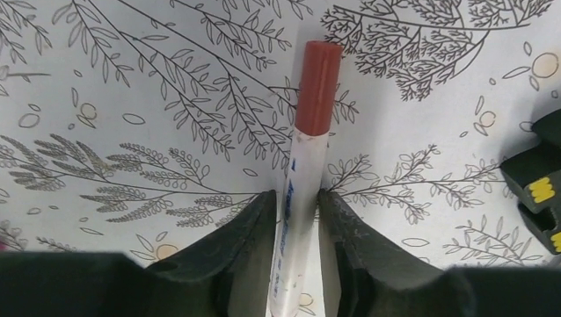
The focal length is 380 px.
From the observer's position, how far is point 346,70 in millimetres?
130

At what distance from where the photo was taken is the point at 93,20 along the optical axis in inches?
5.02

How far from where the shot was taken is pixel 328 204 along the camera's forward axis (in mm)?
123

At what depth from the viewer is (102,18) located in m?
0.127

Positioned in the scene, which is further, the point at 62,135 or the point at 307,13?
the point at 62,135

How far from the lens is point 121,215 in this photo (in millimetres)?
159

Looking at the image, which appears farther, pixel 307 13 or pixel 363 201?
pixel 363 201

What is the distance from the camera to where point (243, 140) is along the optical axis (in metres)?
0.142

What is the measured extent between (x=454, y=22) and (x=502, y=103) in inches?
1.38

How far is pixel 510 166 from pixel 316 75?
0.081 meters

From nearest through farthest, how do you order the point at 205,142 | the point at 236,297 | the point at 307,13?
the point at 236,297 → the point at 307,13 → the point at 205,142

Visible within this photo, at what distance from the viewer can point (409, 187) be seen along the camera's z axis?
0.147 metres

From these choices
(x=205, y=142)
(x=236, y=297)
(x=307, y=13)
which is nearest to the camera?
(x=236, y=297)

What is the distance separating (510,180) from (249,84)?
0.332 ft

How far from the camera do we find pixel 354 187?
0.148 meters

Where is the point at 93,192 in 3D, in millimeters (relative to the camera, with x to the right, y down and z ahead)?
(-75, 14, 155)

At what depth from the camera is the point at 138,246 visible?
0.165m

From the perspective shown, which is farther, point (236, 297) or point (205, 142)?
point (205, 142)

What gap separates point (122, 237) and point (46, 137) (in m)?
0.050

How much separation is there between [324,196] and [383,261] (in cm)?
5.3

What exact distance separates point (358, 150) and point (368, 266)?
0.240 ft

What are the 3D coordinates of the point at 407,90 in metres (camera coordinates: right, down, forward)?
(0.045, -0.024, 0.131)

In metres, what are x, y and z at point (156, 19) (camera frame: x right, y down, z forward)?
(-0.041, -0.046, 0.126)
